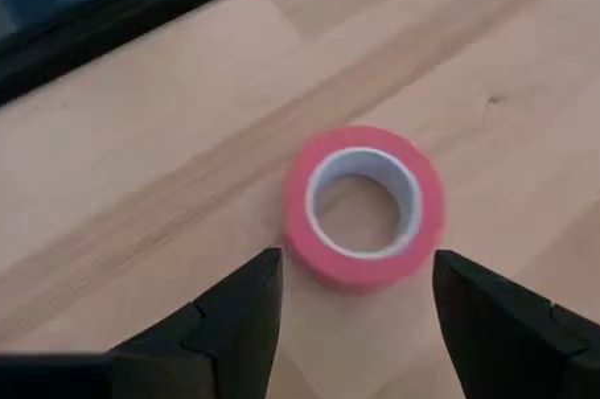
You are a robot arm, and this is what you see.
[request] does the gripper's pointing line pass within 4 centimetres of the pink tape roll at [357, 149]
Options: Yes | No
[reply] Yes
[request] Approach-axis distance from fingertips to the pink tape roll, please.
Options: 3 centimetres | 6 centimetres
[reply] 6 centimetres
